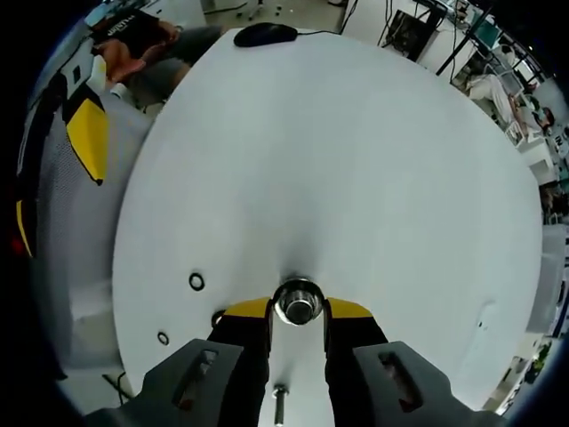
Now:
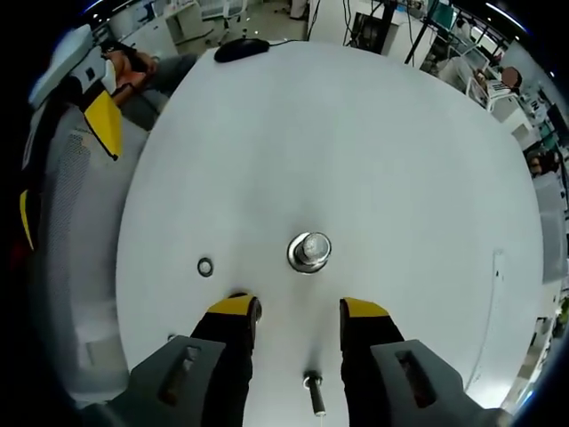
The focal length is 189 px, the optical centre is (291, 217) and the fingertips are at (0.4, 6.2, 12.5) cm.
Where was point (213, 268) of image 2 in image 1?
[204, 284]
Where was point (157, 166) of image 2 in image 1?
[157, 164]
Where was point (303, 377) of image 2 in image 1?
[273, 388]
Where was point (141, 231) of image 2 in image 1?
[138, 232]
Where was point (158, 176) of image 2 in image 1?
[157, 176]
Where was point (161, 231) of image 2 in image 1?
[156, 237]
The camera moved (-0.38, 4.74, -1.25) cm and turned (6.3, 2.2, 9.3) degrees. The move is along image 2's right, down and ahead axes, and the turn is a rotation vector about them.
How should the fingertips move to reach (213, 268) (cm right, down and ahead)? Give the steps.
In image 1: (204, 284)
Lens distortion: too large to triangulate
Depth: about 16.3 cm
Right of the camera: about -7.3 cm
Down from the camera: about 4.9 cm
Offset = (right, down, depth) - fingertips = (-7.3, 4.9, 16.3) - (0.4, 6.2, 12.5) = (-7.7, -1.3, 3.8) cm
Between the fingers? no
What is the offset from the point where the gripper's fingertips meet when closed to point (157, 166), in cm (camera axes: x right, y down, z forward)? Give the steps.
In image 1: (157, 164)
Lens distortion: too large to triangulate
Depth: about 19.3 cm
Right of the camera: about -17.2 cm
Down from the camera: about -6.5 cm
Offset = (right, down, depth) - fingertips = (-17.2, -6.5, 19.3) - (0.4, 6.2, 12.5) = (-17.6, -12.7, 6.8) cm
Between the fingers? no
